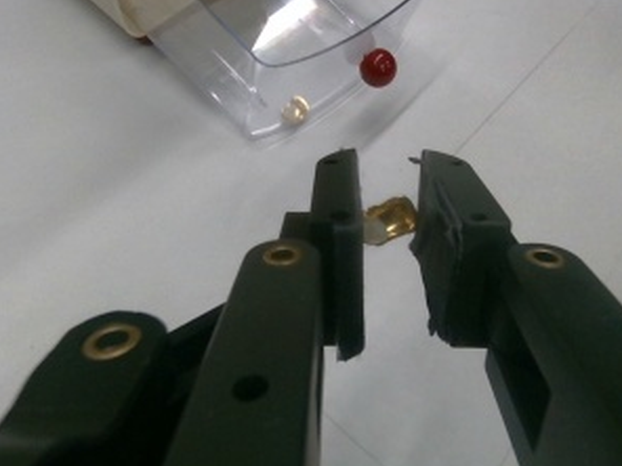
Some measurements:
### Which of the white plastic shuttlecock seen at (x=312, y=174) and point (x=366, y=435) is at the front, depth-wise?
Not in this picture

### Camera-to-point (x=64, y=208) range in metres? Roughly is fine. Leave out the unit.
0.20

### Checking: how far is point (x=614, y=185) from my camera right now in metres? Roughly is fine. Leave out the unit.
0.22

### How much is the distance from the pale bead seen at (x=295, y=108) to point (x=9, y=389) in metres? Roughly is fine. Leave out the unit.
0.16

